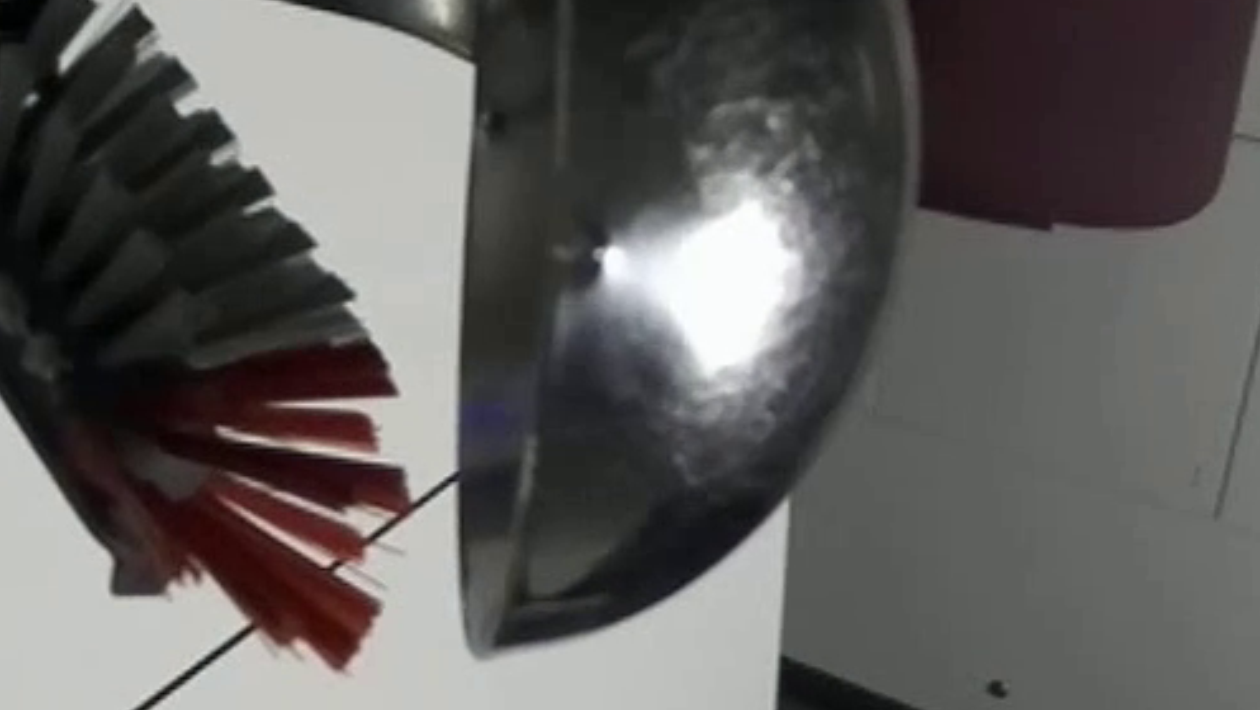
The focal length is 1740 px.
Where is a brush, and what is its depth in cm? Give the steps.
Location: (148, 305)
Edge pixels: (6, 399), (289, 221)
Size in pixels = sqrt((289 - 6)^2 + (399 - 221)^2) = 334 px
Actual size ≈ 3.8 cm
Depth = focal length * actual size / size in pixels = 1740 * 3.8 / 334 = 19.8 cm
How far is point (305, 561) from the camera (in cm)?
20.4
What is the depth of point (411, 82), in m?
0.57
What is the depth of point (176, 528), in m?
0.20
